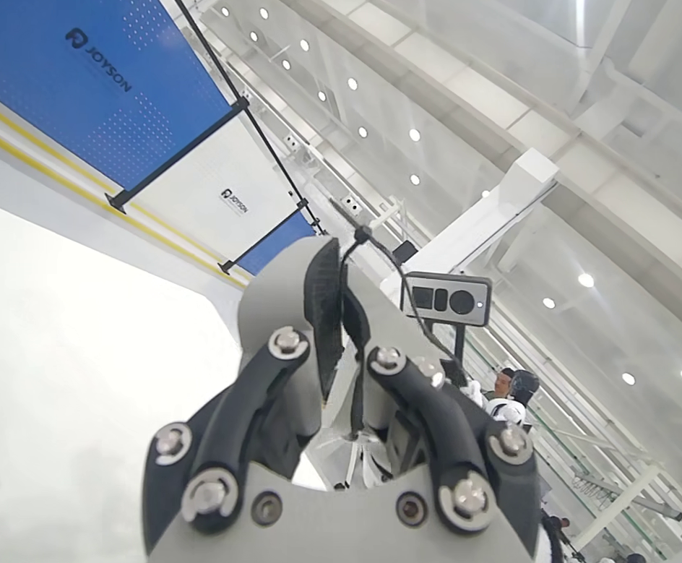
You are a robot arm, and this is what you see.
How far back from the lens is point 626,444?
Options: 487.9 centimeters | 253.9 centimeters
487.9 centimeters
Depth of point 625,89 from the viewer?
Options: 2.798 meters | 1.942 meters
2.798 meters
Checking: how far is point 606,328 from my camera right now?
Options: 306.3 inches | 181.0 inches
181.0 inches
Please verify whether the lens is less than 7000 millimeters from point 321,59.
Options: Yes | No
Yes
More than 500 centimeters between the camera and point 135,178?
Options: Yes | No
No
